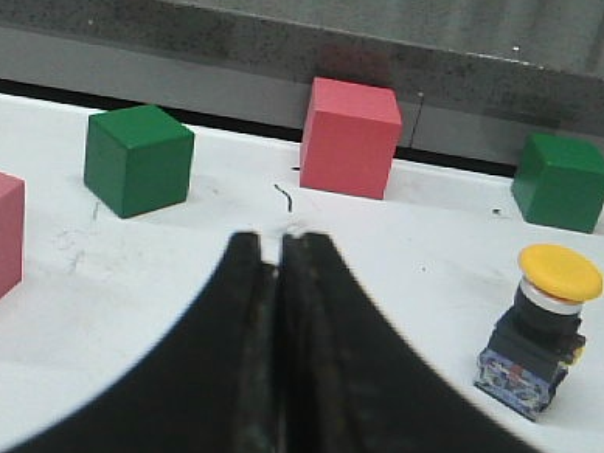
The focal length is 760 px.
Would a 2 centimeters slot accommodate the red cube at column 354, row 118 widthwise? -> No.
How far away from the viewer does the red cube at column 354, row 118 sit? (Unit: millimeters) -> 504 millimeters.
